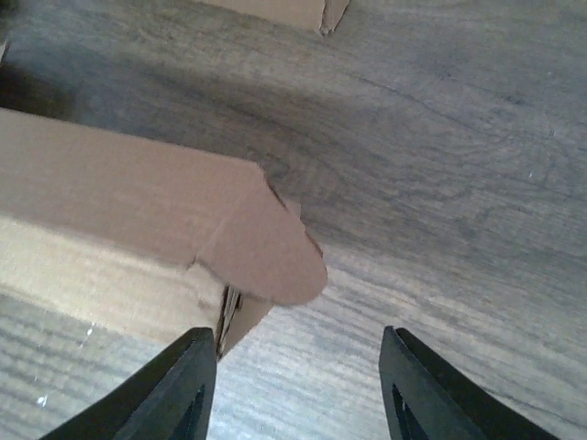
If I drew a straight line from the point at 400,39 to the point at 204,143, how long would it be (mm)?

134 mm

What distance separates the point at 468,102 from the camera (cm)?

20 cm

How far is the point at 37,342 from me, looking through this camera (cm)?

21 cm

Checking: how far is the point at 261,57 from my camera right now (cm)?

22 cm

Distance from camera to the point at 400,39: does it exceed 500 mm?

No

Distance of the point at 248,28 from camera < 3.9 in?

No

